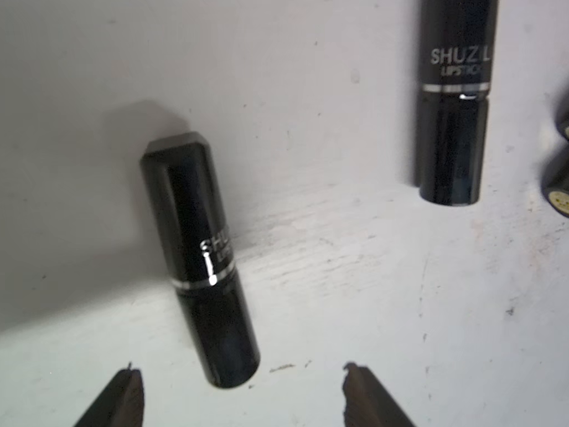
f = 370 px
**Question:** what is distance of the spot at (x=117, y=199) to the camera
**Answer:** 10.7cm

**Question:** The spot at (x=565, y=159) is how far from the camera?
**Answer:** 18.1cm

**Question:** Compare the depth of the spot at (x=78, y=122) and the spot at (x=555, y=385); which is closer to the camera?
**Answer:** the spot at (x=78, y=122)

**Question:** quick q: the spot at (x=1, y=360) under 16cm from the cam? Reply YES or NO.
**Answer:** YES

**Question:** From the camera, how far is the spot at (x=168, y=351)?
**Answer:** 13.2cm

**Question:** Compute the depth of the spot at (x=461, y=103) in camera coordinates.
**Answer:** 12.4cm

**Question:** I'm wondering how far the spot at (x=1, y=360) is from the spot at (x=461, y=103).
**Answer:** 16.2cm

